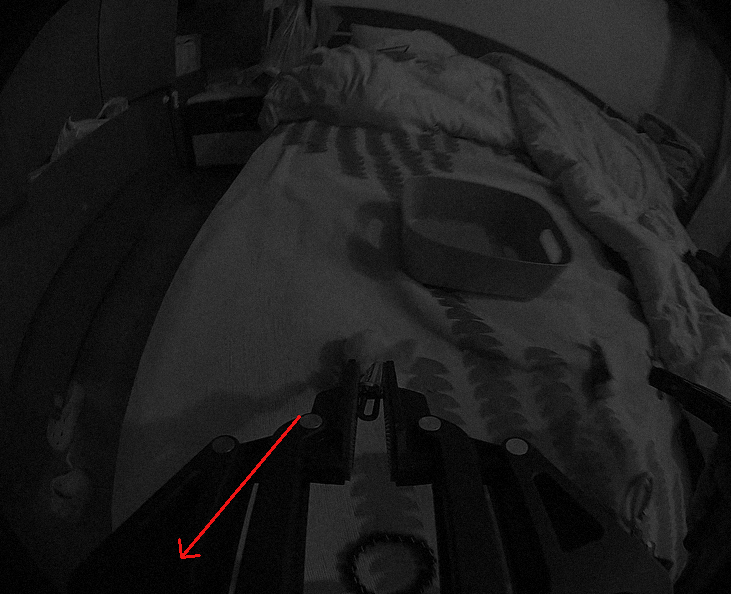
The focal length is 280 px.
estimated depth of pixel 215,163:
111.7cm
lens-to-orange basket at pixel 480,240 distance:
35.6cm
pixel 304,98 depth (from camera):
56.1cm
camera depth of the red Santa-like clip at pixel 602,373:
21.3cm
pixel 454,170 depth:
49.4cm
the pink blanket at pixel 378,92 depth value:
51.3cm
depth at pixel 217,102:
86.6cm
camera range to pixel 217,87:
90.9cm
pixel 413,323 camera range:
26.1cm
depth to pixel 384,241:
31.7cm
